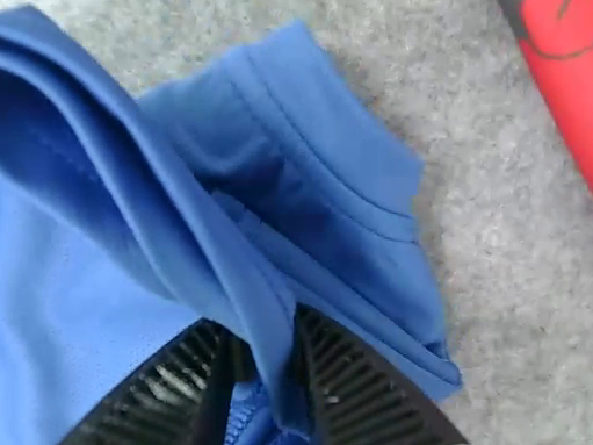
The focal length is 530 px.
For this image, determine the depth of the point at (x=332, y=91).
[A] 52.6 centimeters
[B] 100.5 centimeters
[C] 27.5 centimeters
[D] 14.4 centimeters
D
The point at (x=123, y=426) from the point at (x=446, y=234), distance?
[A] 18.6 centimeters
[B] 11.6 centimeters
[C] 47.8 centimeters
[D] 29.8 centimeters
B
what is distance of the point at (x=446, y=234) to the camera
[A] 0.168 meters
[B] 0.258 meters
A
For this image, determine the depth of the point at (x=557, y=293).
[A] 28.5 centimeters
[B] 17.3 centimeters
B
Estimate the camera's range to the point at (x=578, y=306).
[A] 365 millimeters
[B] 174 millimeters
B
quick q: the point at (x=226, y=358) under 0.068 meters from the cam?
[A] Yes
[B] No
B
